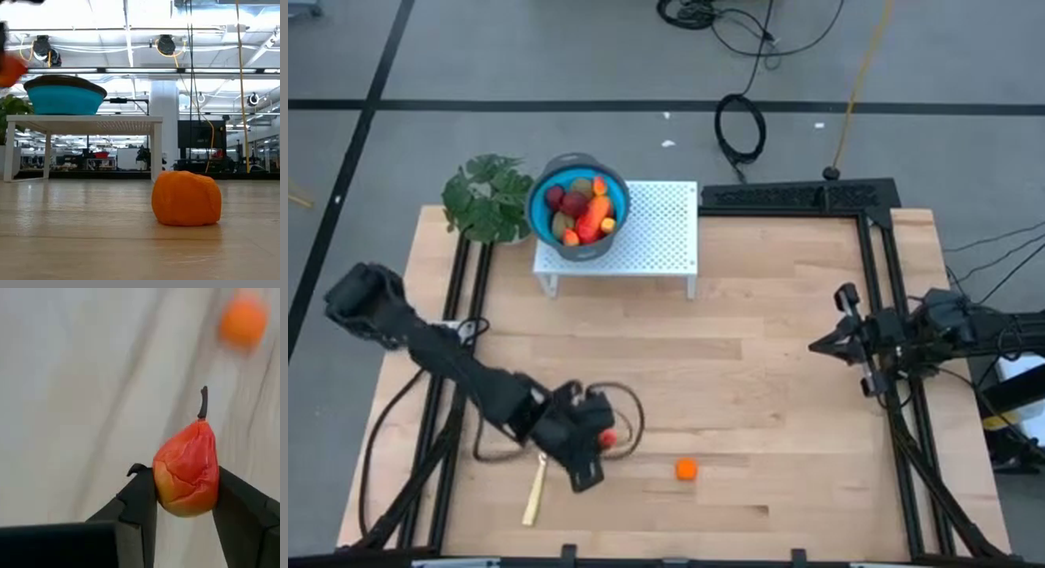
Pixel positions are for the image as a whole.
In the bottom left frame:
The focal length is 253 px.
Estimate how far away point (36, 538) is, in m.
0.04
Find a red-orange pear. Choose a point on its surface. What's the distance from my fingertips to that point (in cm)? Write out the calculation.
Where the fingertips would meet: pixel (184, 474), depth ≈ 11.0 cm
Red-orange pear: pixel (186, 472), depth ≈ 9.2 cm
Ahead = object depth − fingertip depth = 9.2 − 11.0 = -1.8 cm
Right of the fingertips ≈ -0.1 cm
Down from the fingertips ≈ -0.4 cm
Total distance = √(ahead² + right² + down²) = √((-1.8)² + (-0.1)² + (-0.4)²) = 1.8 cm
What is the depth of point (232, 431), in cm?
21.9
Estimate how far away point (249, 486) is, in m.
0.08
